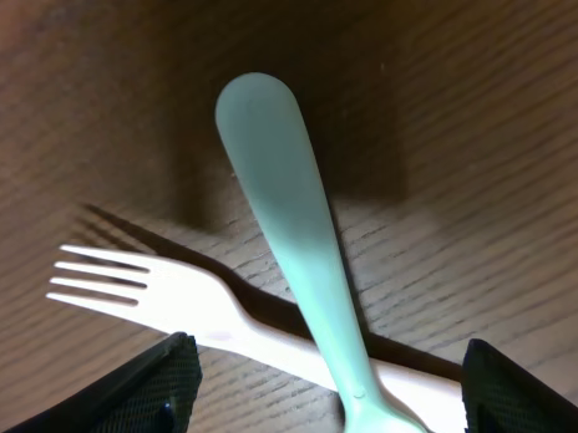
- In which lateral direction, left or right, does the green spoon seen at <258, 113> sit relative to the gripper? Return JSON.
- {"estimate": "left"}
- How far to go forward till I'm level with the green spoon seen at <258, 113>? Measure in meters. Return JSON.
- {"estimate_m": 0.038}
